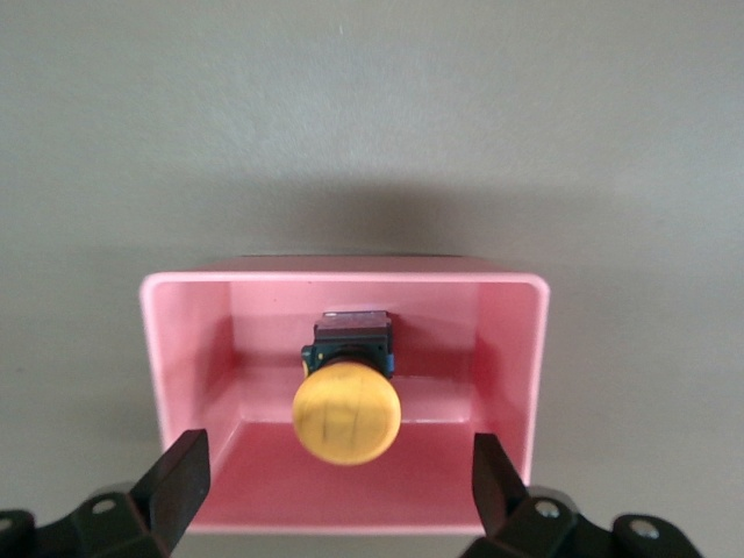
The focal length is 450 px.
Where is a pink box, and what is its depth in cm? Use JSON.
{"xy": [228, 324], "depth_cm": 23.0}
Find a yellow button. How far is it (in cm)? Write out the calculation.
Position in the image: (347, 403)
Edge pixels: (293, 413), (400, 413)
Size in pixels = 400 - 293 = 107 px
True size ≈ 3.8 cm
Distance from the camera = focal length · true size / size in pixels = 450 · 3.8 / 107 = 16.0 cm
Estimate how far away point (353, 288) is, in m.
0.232
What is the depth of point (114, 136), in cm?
21.5
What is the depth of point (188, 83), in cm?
21.0
